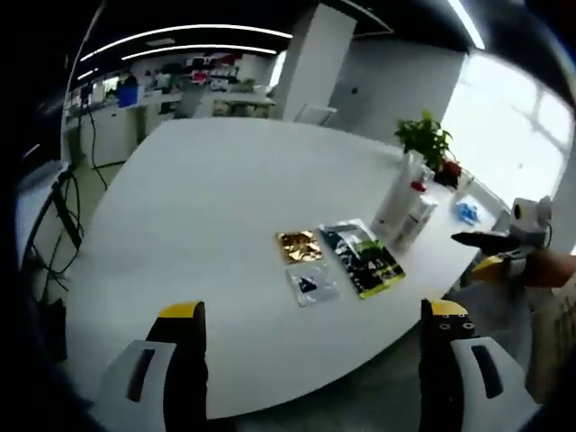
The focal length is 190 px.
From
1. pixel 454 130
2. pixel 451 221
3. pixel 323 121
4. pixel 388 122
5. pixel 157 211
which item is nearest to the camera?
pixel 157 211

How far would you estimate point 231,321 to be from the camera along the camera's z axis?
183mm

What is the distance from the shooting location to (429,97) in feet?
5.515

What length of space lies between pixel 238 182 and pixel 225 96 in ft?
7.636

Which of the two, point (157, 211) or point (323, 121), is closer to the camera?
point (157, 211)

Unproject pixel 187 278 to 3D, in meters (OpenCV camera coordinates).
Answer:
(-0.154, 0.074, 0.204)

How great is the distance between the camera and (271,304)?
21.6 centimetres

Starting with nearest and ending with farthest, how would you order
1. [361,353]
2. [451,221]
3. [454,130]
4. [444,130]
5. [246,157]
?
[361,353] → [246,157] → [451,221] → [444,130] → [454,130]

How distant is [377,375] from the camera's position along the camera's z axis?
17.8 cm

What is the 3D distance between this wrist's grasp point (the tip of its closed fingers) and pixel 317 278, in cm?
14.4

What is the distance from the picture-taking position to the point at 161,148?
452 mm

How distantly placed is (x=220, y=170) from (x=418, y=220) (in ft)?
1.475

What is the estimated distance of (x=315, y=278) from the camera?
0.862 ft

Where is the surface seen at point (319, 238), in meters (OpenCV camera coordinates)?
(0.021, 0.028, 0.330)

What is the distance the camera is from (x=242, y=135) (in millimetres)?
671

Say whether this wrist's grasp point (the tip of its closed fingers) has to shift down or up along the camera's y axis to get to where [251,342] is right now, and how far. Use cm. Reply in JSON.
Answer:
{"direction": "down", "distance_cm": 8.1}

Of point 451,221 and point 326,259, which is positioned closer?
point 326,259

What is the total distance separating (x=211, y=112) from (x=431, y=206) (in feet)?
7.542

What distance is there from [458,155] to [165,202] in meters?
2.573

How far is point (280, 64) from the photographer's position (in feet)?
12.445

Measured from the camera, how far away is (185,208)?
0.974ft

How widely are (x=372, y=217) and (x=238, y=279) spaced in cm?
32.8

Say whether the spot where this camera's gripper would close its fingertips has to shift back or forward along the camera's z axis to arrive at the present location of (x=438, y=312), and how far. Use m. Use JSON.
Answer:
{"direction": "back", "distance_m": 0.051}

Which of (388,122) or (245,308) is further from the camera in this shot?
(388,122)

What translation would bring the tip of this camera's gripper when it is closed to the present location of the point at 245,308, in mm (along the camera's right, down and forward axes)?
(-71, 52, 77)

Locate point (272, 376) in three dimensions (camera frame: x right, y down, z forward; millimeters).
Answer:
(-36, 160, 146)

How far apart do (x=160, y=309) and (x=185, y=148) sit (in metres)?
0.515
